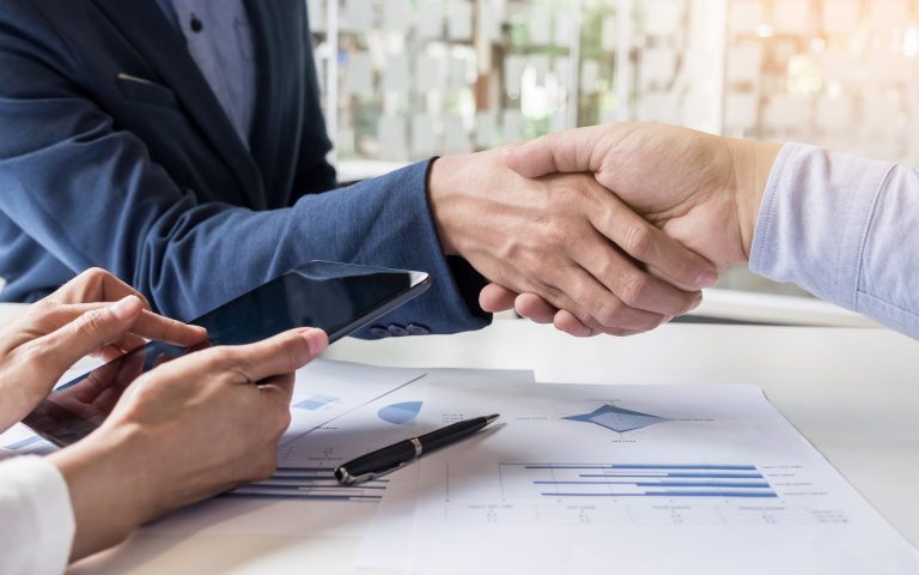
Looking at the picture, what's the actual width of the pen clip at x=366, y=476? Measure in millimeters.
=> 4 mm.
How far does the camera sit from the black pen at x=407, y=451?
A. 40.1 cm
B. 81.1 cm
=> B.
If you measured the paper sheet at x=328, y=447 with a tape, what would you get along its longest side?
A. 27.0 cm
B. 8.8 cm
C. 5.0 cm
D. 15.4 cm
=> A.
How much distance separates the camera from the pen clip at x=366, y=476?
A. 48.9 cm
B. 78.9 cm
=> B.
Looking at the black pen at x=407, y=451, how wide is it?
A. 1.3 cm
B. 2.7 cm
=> A.
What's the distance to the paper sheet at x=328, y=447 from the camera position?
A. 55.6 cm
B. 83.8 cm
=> B.
